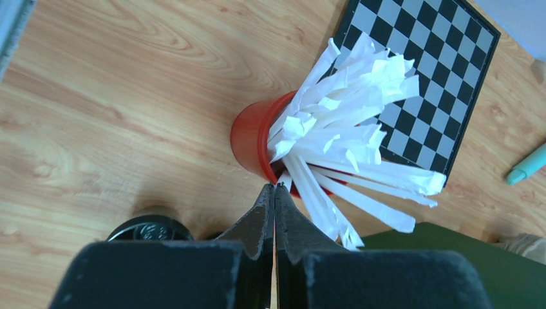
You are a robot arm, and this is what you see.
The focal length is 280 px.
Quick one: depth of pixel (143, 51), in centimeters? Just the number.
33.8
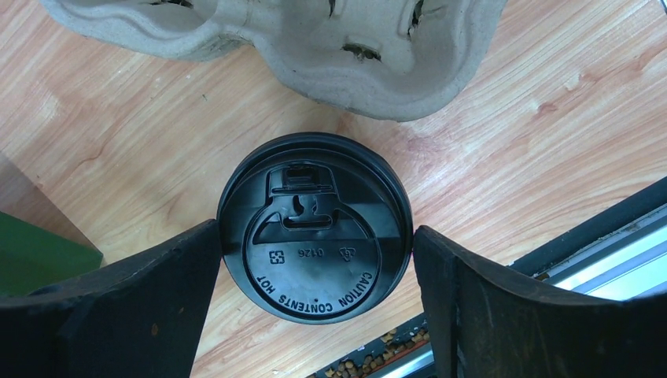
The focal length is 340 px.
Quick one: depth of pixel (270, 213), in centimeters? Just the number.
14.1
